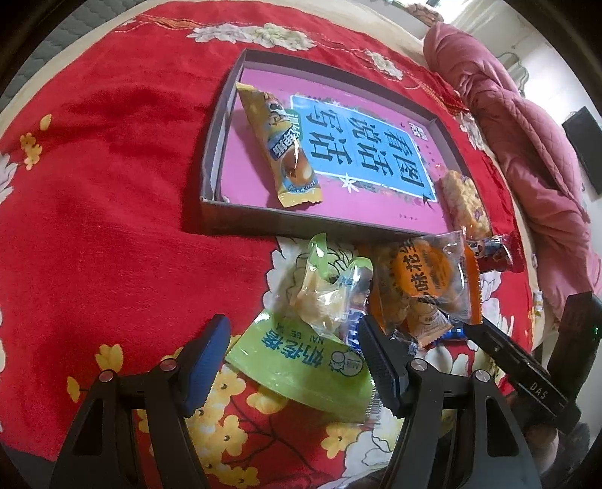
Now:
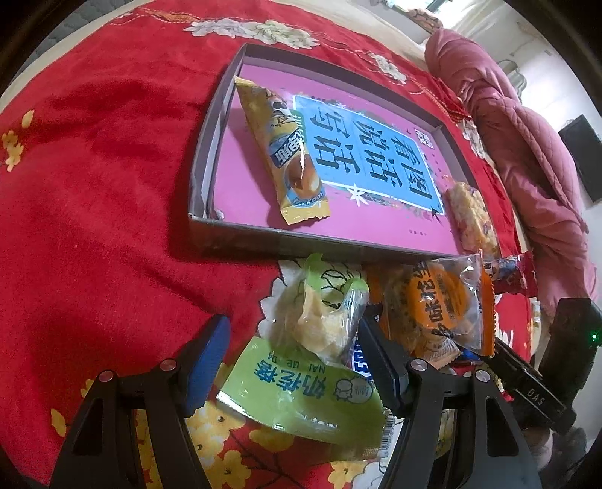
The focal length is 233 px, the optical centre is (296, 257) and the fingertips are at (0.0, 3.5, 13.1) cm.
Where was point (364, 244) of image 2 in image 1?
[355, 223]
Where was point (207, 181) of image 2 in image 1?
[215, 172]
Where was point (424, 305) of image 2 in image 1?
[410, 276]
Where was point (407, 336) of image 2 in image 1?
[396, 307]
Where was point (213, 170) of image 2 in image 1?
[220, 162]
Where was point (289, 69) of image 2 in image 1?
[287, 72]
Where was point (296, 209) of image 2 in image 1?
[291, 195]
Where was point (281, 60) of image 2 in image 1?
[279, 63]
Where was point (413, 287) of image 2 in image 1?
[399, 261]
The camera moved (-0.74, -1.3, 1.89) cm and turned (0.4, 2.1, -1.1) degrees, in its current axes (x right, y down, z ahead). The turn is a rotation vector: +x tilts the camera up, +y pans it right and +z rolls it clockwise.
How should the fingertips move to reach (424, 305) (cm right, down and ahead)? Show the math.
In image 1: (410, 276)
Lens distortion: too large to triangulate
Depth ≈ 12.0 cm
Right of the camera ≈ 7.5 cm
Down from the camera ≈ 2.8 cm
From the fingertips = (right, down, depth) - fingertips = (7.5, 2.8, 12.0) - (0.0, 3.5, 13.1) = (7.5, -0.7, -1.1) cm
Between the fingers? no
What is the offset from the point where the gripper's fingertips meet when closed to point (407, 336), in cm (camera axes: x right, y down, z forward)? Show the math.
In image 1: (396, 307)
Lens distortion: too large to triangulate
Depth ≈ 12.4 cm
Right of the camera ≈ 6.7 cm
Down from the camera ≈ 4.8 cm
From the fingertips = (right, down, depth) - fingertips = (6.7, 4.8, 12.4) - (0.0, 3.5, 13.1) = (6.7, 1.3, -0.7) cm
Between the fingers? no
